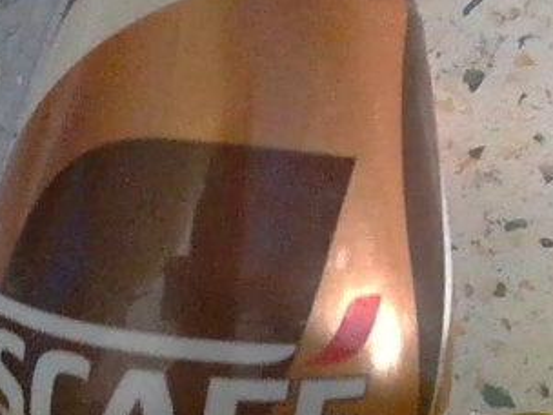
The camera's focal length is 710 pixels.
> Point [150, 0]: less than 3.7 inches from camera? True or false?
true
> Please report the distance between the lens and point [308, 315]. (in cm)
I'd estimate 6.0 centimetres.
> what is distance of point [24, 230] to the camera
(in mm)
Point [24, 230] sits about 63 millimetres away.
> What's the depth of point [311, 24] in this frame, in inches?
Around 2.5 inches.
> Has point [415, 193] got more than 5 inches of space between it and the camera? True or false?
false
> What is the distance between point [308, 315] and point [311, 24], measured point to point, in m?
Just about 0.025 metres.
